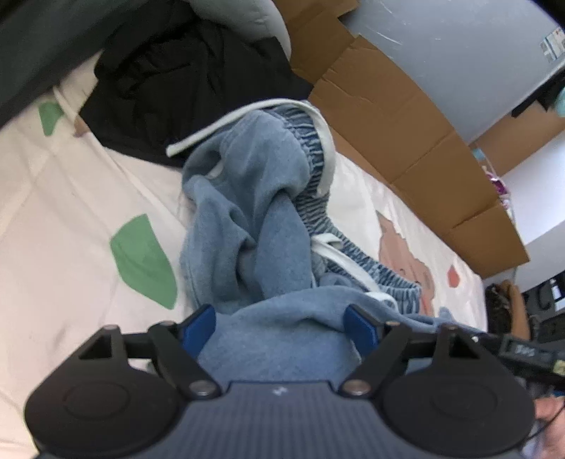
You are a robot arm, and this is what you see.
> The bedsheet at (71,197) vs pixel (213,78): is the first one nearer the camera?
Yes.
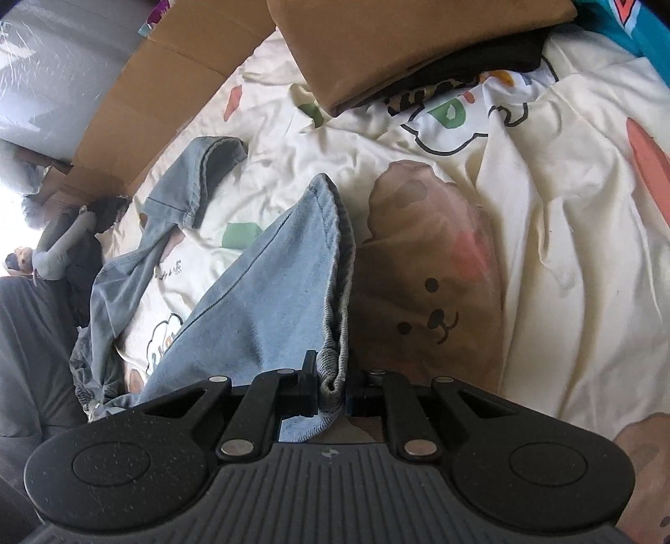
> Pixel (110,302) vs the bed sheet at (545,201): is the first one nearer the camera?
No.
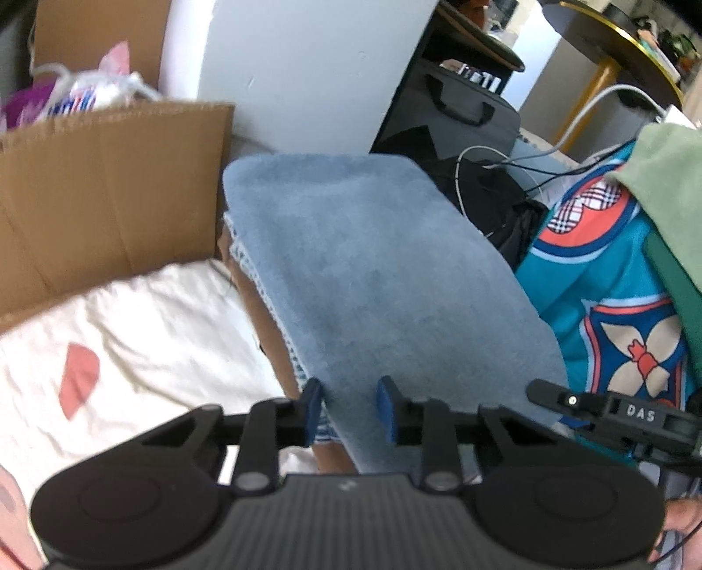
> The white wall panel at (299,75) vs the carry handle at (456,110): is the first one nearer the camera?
Yes.
